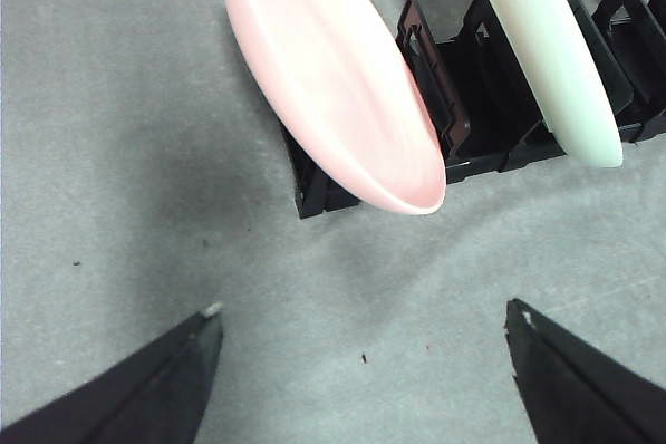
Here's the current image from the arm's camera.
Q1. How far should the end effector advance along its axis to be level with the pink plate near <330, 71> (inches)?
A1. 8.1

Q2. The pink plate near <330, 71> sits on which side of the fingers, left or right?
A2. left

